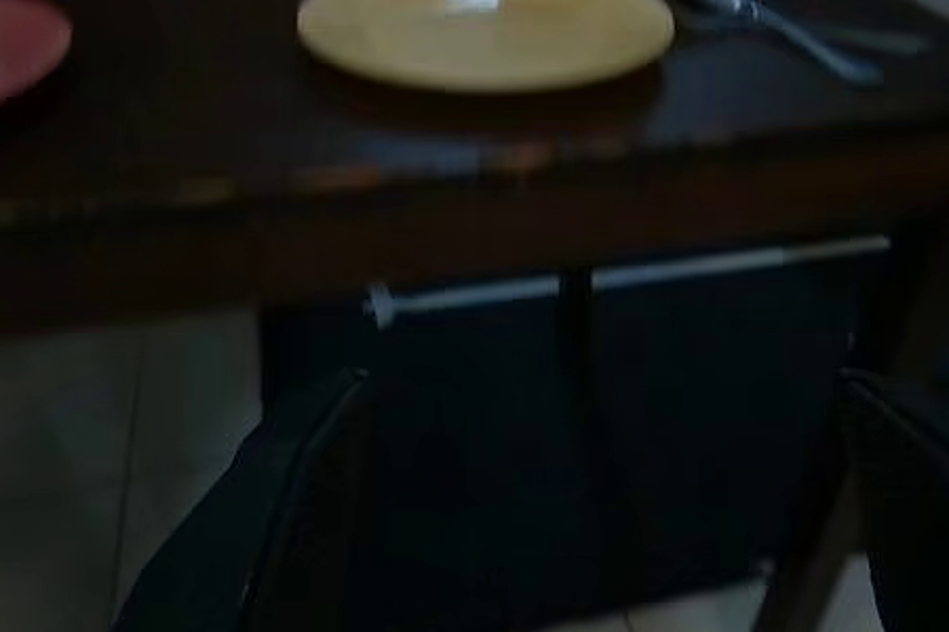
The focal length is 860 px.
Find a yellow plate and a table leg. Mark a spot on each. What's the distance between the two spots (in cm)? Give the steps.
Yellow plate: pixel (450, 24), depth ≈ 48.1 cm
Table leg: pixel (937, 255), depth ≈ 49.8 cm
Offset across the image ≈ 31.1 cm
Depth offset = 49.8 - 48.1 = 1.7 cm
Distance = √(offset across the image² + depth offset²) = √(31.1² + 1.7²) = 31.1 cm
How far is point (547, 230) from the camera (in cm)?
39.8
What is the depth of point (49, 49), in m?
0.40
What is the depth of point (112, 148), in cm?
36.1
